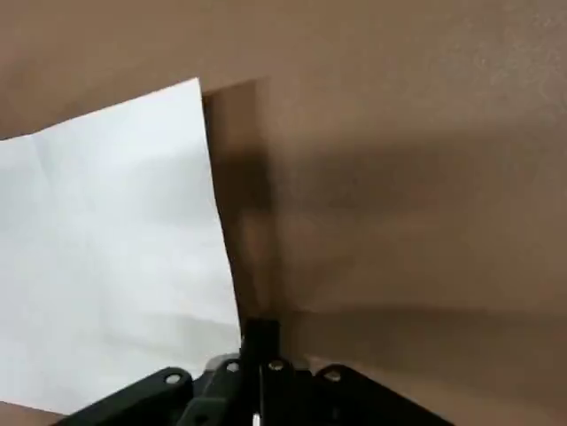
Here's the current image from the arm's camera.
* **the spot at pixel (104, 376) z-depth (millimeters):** 231
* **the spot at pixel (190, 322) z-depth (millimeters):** 185
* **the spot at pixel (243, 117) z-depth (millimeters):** 150
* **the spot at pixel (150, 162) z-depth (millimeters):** 171
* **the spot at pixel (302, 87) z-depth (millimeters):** 137
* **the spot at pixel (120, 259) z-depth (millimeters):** 198
